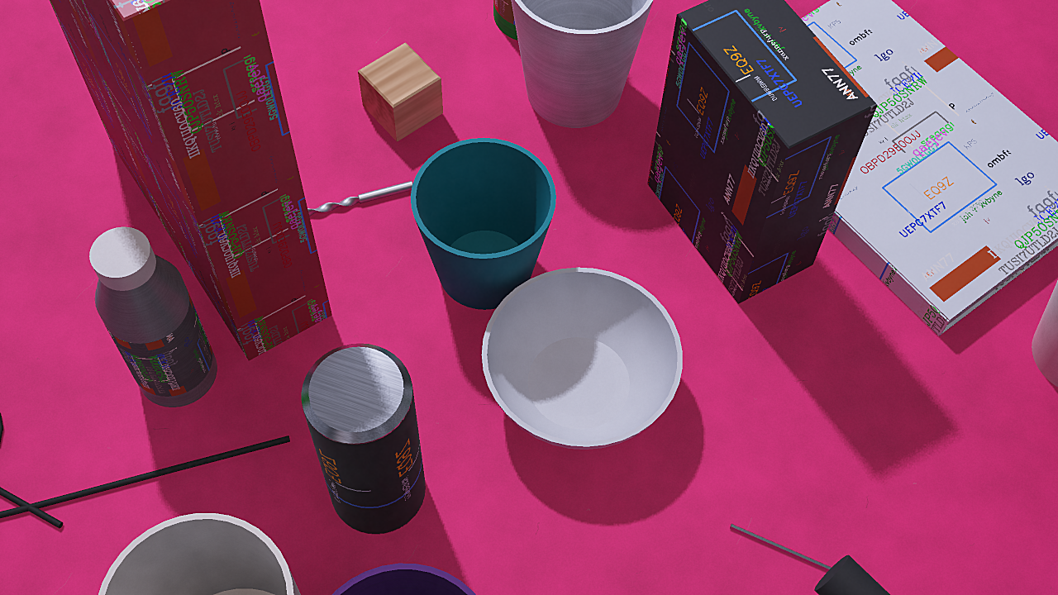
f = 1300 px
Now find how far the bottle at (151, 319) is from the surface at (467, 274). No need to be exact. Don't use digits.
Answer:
eighteen centimetres
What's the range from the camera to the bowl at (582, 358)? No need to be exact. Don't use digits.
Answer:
seventy-seven centimetres
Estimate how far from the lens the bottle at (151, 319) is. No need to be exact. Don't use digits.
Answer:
sixty-seven centimetres
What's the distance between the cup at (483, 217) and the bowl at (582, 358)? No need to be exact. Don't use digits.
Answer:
eleven centimetres
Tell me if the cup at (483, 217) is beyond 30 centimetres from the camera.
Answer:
yep
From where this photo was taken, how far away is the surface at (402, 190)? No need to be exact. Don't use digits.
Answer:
eighty-three centimetres
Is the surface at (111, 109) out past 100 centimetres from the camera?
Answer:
nope
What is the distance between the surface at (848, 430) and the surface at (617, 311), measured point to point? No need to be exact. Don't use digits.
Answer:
fifteen centimetres
